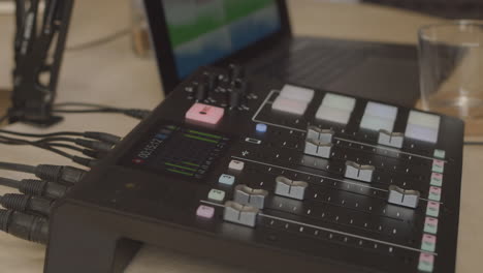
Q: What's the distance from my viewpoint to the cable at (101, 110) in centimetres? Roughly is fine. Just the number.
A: 104
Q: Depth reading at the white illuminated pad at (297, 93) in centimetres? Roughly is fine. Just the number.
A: 95
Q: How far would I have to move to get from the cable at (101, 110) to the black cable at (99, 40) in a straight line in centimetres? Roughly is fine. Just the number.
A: 25
